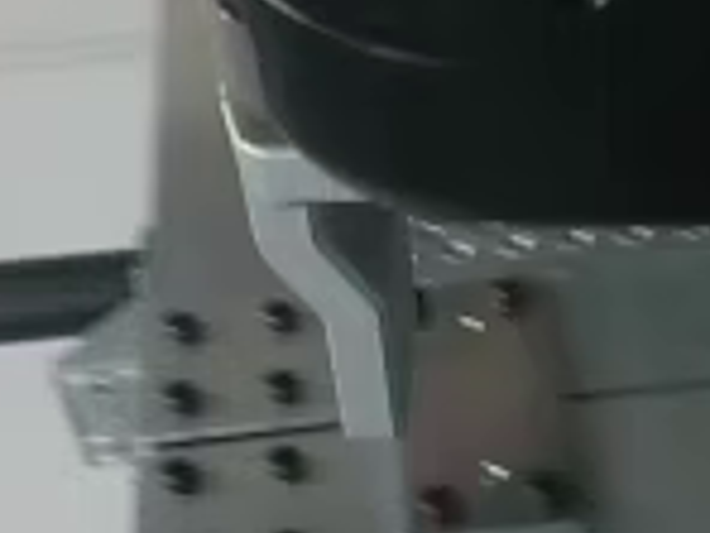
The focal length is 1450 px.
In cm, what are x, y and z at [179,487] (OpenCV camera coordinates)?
(-4.9, 6.3, 42.0)

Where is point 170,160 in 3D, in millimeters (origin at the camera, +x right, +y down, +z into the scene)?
(-64, -37, 532)

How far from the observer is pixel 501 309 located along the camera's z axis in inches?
17.84

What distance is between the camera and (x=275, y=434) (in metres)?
0.434

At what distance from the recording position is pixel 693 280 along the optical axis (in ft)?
1.513

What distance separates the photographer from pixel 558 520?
0.391 m

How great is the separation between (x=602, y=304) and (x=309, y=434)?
4.04 inches

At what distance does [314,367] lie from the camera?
450mm

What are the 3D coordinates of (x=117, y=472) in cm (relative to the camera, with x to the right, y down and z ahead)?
(-7.2, 6.4, 46.0)

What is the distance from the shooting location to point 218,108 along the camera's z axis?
55.1 cm

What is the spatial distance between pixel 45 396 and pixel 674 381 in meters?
0.206

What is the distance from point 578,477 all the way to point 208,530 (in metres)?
0.104

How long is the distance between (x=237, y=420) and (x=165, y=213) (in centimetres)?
10.1

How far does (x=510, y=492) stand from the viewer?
1.315ft

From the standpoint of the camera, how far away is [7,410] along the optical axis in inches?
19.25

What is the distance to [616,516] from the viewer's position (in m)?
0.396
